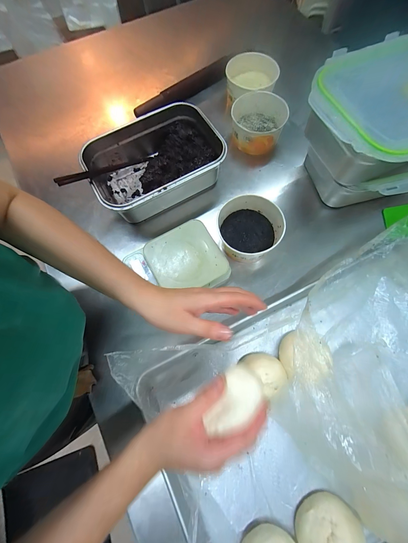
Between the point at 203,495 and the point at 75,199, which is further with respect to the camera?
the point at 75,199

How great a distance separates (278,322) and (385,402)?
0.612 ft

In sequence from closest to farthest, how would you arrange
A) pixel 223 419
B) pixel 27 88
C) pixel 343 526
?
pixel 223 419 < pixel 343 526 < pixel 27 88

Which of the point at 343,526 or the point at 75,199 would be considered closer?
the point at 343,526

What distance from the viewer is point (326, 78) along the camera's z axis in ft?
1.025

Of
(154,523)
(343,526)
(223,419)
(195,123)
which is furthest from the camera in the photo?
(195,123)

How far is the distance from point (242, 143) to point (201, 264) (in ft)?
1.097

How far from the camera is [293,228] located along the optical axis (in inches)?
19.22

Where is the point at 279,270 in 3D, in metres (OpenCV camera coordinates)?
(0.163, -0.002, 0.459)

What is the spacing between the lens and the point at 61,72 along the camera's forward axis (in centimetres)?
118.9

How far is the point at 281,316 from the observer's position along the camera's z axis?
1.380ft

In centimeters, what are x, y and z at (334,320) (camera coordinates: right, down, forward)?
(25.9, 9.6, 42.1)

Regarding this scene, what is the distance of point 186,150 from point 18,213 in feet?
1.167

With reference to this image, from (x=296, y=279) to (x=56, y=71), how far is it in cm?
165.4

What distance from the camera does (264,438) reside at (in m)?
0.366

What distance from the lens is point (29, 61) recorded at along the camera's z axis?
1.183m

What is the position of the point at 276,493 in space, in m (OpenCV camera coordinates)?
(0.119, 0.358, 0.344)

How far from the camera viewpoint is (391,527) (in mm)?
268

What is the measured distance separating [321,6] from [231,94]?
1731 mm

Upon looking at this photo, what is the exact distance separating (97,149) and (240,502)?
71.8 centimetres

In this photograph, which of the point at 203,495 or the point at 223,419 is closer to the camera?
the point at 223,419

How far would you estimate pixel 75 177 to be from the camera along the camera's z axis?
412mm

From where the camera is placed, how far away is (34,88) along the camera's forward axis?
119.7 cm
